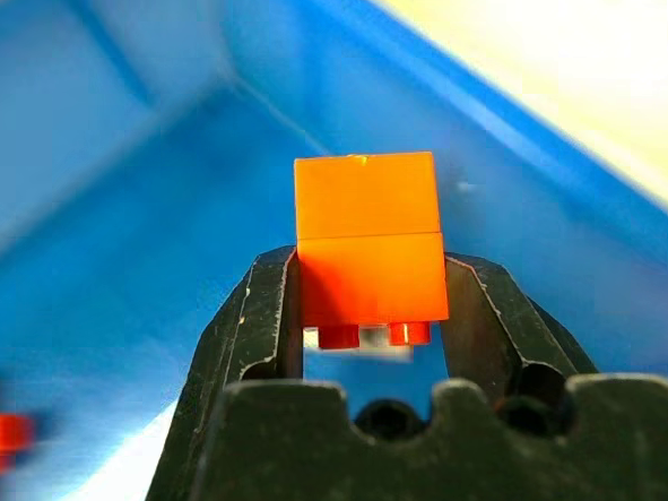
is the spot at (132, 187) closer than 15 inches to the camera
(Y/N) Y
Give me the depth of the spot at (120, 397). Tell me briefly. Maybe 5.2 inches.
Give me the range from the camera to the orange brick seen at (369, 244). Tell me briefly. Around 3.7 inches.
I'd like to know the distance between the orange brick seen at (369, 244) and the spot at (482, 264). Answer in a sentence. My estimate is 0.9 inches.
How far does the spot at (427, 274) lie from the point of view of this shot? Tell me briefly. Around 3.6 inches.
